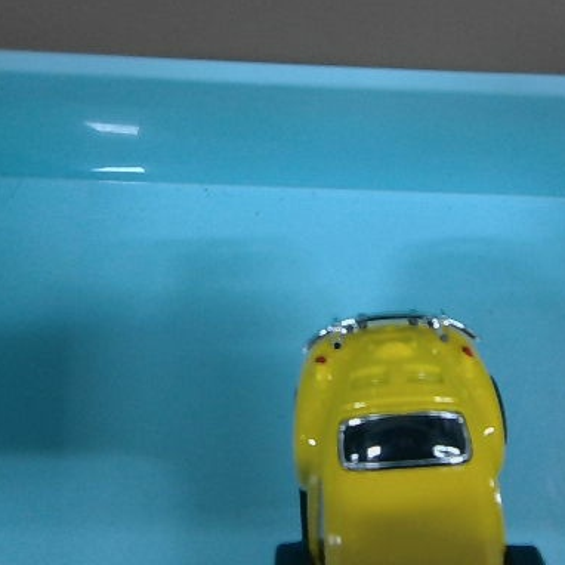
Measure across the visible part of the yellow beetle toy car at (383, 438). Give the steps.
Actual size: about 4.2 cm
Edges: (295, 438), (506, 438)
Apparent size = 506 - 295 = 211 px
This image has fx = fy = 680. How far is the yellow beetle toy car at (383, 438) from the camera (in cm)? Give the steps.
Depth = focal length * actual size / apparent size = 680 * 4.2 / 211 = 13.5 cm
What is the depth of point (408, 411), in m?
0.128
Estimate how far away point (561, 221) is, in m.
0.235
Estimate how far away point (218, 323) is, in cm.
22.7
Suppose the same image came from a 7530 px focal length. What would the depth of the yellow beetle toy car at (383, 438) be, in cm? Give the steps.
Depth = focal length * actual size / apparent size = 7530 * 4.2 / 211 = 149.9 cm
